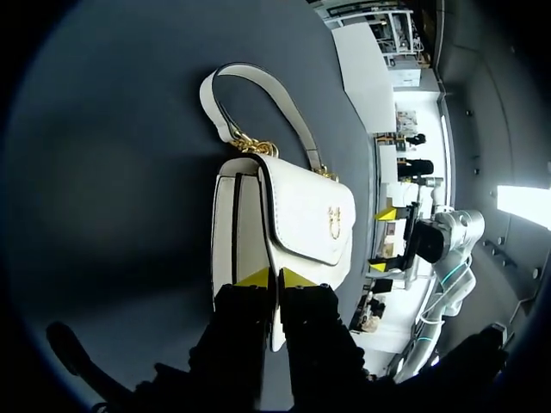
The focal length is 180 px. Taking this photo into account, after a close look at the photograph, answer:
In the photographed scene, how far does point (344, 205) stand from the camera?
199mm

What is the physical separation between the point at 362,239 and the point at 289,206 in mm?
639

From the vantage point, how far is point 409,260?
280 millimetres

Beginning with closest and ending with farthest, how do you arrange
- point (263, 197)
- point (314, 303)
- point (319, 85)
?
point (314, 303) < point (263, 197) < point (319, 85)

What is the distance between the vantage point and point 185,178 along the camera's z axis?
11.5 cm

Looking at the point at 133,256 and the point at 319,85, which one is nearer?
the point at 133,256

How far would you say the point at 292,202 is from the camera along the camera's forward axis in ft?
0.402

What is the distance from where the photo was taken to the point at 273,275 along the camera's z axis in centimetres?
10.4

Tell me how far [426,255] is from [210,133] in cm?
39.3

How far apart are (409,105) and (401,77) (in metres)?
1.072

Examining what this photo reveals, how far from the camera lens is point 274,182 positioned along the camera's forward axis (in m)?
0.110

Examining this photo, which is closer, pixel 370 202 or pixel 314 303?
pixel 314 303

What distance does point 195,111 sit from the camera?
0.373ft

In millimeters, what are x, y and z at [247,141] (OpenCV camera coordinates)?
(-22, -52, 141)

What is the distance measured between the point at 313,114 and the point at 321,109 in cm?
4.2

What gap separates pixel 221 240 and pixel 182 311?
68 millimetres

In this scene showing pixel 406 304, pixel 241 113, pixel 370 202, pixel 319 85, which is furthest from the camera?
pixel 406 304

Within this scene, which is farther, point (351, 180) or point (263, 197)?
point (351, 180)

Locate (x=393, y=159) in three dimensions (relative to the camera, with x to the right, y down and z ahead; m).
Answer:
(1.047, -0.403, 1.327)

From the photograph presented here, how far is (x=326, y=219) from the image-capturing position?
15.9 cm

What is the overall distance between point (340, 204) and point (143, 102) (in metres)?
0.200

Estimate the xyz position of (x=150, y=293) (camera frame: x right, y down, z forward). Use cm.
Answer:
(-8.4, 6.0, 9.1)

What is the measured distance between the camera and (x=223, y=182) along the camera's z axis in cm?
13.0
